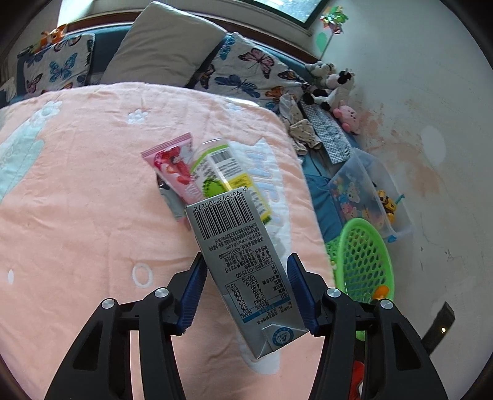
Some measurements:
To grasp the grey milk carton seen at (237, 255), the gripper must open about 39 millimetres.
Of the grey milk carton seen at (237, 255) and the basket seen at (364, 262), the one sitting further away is the basket.
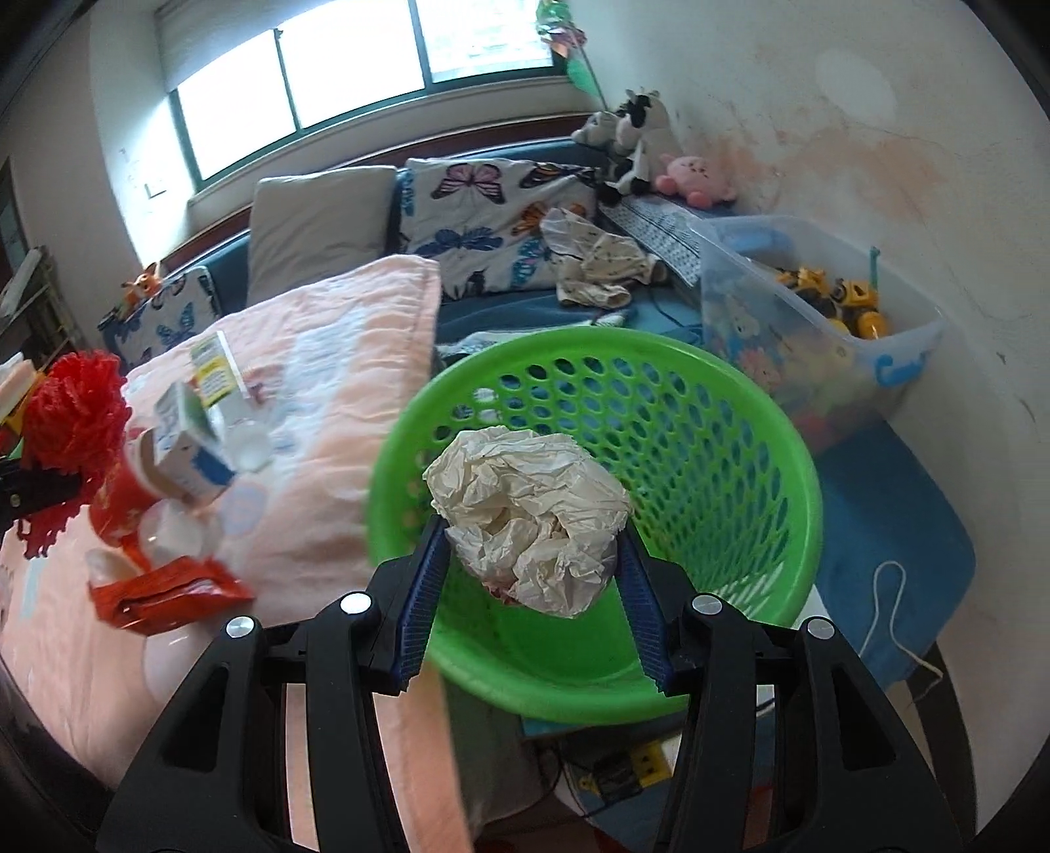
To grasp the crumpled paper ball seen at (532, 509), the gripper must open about 61 millimetres.
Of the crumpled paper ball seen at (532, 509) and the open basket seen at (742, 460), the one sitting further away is the open basket.
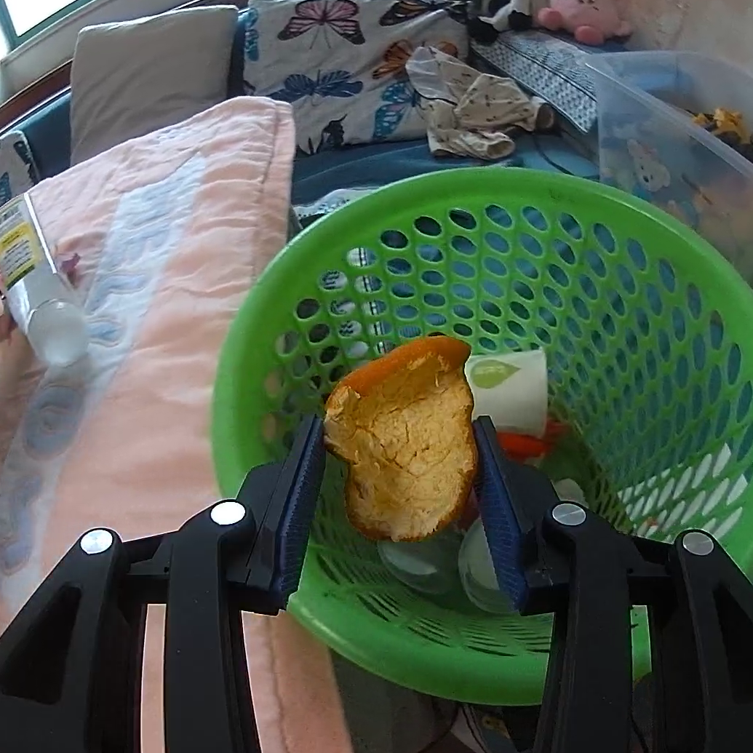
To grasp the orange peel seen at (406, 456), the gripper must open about 37 millimetres.
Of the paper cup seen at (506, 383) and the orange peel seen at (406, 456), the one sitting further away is the paper cup.
